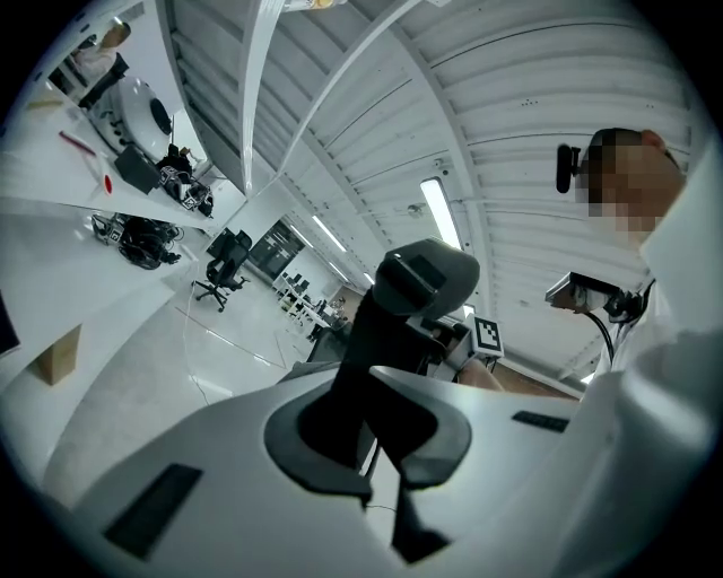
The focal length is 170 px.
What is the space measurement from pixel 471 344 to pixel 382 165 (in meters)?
2.49

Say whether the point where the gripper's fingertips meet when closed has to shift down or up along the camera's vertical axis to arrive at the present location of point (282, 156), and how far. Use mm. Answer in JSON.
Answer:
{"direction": "up", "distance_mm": 1221}

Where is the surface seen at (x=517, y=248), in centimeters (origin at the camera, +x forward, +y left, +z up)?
(159.2, -184.5, 45.2)

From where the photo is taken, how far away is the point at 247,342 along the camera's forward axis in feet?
7.41

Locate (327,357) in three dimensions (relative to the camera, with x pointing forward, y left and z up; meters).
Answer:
(1.326, 0.297, -0.583)

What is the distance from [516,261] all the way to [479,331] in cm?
235.0

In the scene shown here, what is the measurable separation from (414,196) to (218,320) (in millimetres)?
3401

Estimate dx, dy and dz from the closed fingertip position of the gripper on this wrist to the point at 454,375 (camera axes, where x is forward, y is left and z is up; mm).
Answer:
(113, -131, -81)

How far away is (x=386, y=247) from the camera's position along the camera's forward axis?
371.5 centimetres

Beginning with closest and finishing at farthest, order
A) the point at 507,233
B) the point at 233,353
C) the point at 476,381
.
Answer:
the point at 476,381, the point at 507,233, the point at 233,353

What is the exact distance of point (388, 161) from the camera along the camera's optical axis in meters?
1.91

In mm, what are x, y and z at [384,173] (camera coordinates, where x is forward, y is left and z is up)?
(2114, -301, 1592)

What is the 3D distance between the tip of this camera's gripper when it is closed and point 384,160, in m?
2.49

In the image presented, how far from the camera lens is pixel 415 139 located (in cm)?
141.3

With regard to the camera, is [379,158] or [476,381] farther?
[379,158]

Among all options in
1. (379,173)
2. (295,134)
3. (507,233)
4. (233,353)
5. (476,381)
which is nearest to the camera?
(476,381)

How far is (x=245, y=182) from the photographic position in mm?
929

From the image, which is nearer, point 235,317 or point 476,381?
point 476,381

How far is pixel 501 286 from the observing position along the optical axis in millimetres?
2270

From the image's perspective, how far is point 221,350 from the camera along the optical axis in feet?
5.68

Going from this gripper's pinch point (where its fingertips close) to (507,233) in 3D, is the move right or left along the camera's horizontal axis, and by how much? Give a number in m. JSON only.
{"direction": "right", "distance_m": 1.652}

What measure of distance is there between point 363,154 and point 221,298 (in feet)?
10.87

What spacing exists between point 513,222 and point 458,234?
636 mm

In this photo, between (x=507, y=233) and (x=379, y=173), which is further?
(x=379, y=173)

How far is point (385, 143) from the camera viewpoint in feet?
5.49

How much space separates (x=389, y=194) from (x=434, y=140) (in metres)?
1.18

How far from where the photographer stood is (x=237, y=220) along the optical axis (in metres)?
4.15
